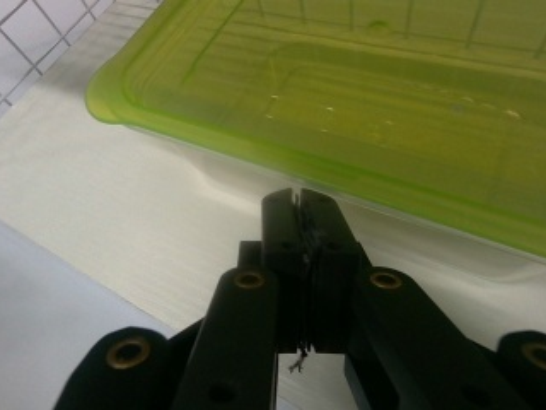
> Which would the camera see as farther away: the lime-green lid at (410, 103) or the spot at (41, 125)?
The spot at (41, 125).
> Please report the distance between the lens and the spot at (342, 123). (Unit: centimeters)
Around 15.4 centimeters.
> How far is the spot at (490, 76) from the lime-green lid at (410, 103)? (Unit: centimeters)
Around 3.4 centimeters.
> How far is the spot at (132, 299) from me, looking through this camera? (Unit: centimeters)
Around 13.3 centimeters.
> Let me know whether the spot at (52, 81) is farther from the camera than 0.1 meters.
Yes.
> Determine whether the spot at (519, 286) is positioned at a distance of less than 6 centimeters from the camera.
No.
